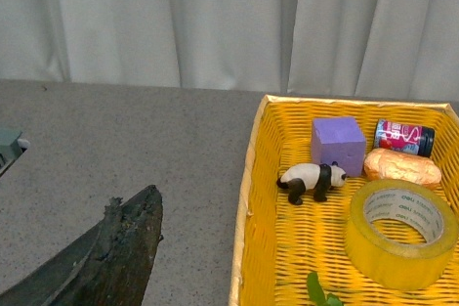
[request] the tape at (400,266) less than 54 cm from the end effector fingertips
[reply] Yes
